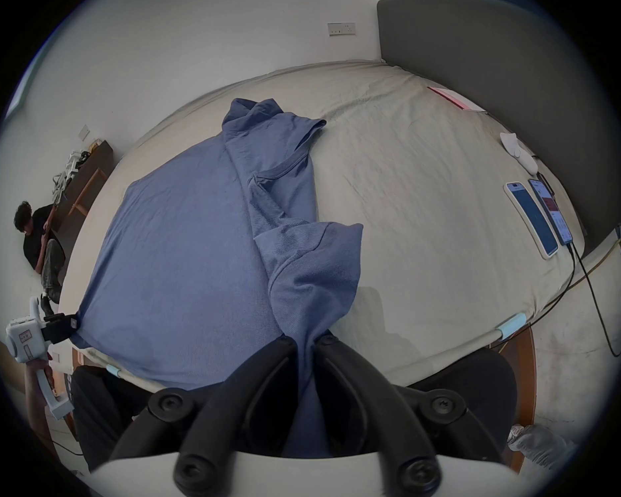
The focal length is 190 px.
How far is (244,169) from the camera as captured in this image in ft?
0.933

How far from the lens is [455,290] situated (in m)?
0.162

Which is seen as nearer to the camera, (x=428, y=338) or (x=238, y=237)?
(x=428, y=338)

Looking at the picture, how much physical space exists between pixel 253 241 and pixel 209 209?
11.7 cm

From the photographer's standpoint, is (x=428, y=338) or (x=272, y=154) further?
(x=272, y=154)

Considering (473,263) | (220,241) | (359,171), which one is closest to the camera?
(473,263)

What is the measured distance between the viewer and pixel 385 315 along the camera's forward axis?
167 millimetres

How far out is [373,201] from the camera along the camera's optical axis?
229 mm

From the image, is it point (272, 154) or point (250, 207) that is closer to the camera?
point (250, 207)

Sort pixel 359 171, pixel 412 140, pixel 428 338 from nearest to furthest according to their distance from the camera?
pixel 428 338 → pixel 359 171 → pixel 412 140

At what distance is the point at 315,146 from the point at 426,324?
314mm

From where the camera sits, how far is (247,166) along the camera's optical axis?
0.942 feet

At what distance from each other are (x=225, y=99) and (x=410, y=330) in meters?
1.072

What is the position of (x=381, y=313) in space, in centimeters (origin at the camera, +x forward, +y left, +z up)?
(16.8, -6.9, -6.3)

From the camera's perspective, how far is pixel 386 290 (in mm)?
177

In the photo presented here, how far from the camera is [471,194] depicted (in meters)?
0.210

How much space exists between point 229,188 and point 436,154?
1.189 feet

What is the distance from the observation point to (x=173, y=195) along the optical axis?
31.5 centimetres

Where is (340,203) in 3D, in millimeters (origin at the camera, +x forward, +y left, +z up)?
(235, -38, 58)

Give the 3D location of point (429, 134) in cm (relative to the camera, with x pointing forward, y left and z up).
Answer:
(28.7, -24.3, 23.1)

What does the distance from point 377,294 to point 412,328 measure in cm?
5.1

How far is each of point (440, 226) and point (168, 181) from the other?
543mm

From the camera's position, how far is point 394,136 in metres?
0.293
